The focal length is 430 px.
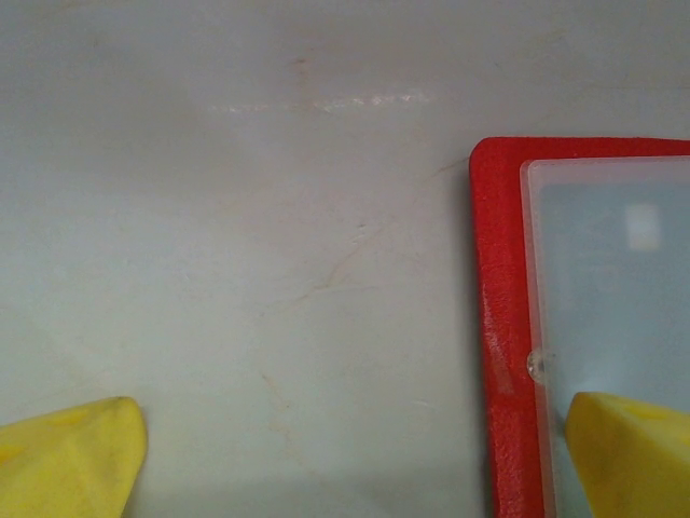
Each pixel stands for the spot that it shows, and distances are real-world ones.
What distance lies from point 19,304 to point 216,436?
0.054 metres

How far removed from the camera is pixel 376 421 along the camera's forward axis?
0.100 m

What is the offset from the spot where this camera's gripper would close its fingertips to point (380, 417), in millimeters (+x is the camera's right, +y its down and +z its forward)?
(7, 3, 6)

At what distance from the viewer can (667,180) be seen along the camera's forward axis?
0.361 feet

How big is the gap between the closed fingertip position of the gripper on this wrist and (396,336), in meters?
0.021

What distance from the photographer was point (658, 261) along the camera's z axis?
110mm

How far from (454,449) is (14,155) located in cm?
12.5

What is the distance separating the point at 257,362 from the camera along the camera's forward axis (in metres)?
0.099

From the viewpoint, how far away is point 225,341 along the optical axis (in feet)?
0.324

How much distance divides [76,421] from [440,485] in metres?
0.079

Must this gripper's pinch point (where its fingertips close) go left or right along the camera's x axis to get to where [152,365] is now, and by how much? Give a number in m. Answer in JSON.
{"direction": "left", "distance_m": 0.046}

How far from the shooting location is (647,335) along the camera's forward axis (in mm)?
107

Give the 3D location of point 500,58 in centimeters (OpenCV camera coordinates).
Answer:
(4.2, -5.4, 11.4)

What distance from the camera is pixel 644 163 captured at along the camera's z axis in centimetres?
10.9

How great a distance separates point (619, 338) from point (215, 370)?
0.327 ft

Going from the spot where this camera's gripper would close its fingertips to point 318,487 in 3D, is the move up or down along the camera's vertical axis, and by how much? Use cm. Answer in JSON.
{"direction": "down", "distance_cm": 1.8}

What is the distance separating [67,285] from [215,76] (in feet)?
0.201

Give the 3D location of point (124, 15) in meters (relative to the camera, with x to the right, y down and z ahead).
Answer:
(-0.056, -0.061, 0.105)

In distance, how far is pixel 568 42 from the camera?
0.117m

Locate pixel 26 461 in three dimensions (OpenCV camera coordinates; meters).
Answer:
(-0.049, 0.031, 0.065)

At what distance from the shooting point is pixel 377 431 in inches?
3.92

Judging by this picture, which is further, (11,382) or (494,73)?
(494,73)

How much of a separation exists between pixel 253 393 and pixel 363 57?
88 mm
